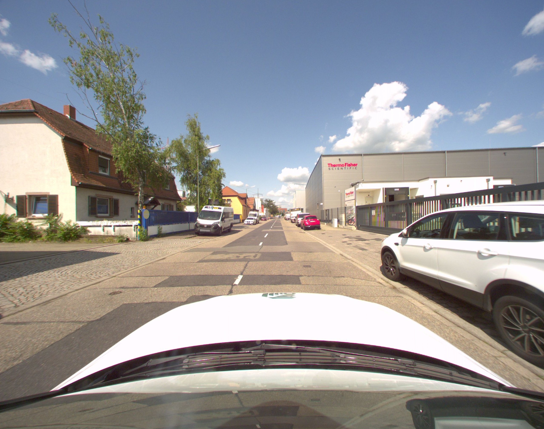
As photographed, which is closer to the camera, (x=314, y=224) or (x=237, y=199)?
(x=314, y=224)

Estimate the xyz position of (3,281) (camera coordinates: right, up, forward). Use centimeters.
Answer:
(-638, -158, 504)

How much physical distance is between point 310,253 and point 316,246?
207cm

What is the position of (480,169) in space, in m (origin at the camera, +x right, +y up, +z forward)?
(30.41, 6.47, 29.38)

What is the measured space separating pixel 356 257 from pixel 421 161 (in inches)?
1232

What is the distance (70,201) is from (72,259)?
872cm

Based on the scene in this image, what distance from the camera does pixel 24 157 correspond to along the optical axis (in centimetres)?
1365

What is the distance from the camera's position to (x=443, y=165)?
2991cm

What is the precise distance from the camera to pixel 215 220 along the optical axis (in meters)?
16.5

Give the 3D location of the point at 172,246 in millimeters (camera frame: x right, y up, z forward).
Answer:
(-5114, -1640, 10705)

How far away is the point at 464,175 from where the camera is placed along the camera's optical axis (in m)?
29.6

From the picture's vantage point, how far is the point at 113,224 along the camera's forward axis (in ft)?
43.8

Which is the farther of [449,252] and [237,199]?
[237,199]

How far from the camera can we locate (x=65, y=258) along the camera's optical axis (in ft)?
25.1

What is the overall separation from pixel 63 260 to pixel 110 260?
163 centimetres

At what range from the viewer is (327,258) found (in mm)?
7325

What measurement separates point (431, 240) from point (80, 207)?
18.5 m

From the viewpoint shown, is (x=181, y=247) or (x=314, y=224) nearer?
(x=181, y=247)

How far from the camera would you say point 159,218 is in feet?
49.6

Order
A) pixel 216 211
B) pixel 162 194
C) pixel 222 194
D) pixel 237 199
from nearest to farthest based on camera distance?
1. pixel 216 211
2. pixel 162 194
3. pixel 222 194
4. pixel 237 199

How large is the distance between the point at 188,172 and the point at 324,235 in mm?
16921

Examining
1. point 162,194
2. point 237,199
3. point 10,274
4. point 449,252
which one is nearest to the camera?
point 449,252

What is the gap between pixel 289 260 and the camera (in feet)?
23.0
